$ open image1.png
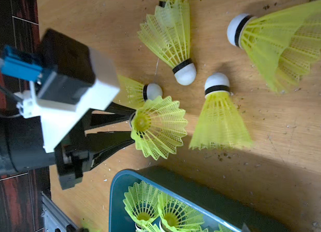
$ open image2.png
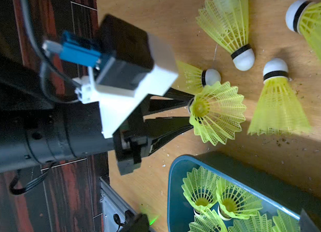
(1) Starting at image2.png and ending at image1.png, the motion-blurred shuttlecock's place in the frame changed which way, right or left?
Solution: Left
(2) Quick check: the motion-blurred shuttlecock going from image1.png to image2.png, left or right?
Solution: Right
